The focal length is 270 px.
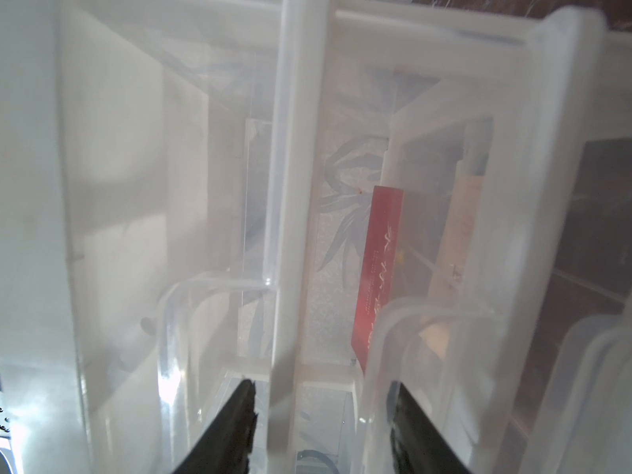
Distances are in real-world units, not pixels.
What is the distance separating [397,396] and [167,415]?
0.352 feet

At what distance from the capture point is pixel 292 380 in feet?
0.27

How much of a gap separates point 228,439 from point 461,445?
0.08m

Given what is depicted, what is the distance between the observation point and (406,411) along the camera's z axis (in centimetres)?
7.6

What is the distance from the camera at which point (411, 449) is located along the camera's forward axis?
2.71 inches

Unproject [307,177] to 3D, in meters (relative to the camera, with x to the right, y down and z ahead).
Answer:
(-0.002, -0.015, 0.072)

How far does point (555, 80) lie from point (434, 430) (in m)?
0.09

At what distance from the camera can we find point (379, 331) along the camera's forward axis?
92 mm

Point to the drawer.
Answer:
[512,245]

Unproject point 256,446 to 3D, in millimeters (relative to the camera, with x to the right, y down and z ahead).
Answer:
(-24, 80, 108)

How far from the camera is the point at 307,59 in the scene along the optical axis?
0.220ft

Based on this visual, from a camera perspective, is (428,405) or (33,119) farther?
(428,405)

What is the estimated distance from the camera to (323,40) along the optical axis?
67mm

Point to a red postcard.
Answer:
[378,267]

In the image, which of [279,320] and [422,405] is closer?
[279,320]

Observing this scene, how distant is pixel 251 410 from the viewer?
0.09m

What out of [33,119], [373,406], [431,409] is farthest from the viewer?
[431,409]

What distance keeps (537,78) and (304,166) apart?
0.07m

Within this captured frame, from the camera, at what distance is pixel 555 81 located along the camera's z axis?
7.0cm
